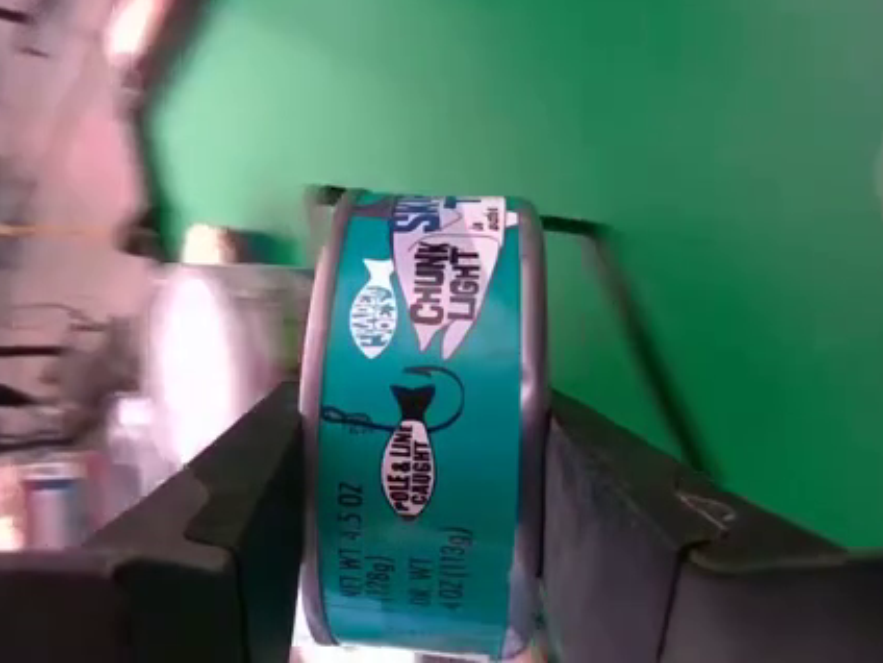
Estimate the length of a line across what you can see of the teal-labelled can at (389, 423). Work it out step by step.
Real span ≈ 3.2 cm
Edge pixels: (306, 421), (545, 429)
Apparent span = √((545 - 306)² + (429 - 421)²) = 239 px
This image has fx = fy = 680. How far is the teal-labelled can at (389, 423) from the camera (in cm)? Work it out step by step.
Depth = focal length · real span / apparent span = 680 · 3.2 / 239 = 9.1 cm
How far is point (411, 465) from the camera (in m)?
0.088
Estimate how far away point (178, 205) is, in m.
0.759
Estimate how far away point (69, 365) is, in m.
3.539
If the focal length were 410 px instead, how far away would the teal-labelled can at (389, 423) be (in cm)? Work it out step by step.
Depth = focal length · real span / apparent span = 410 · 3.2 / 239 = 5.5 cm
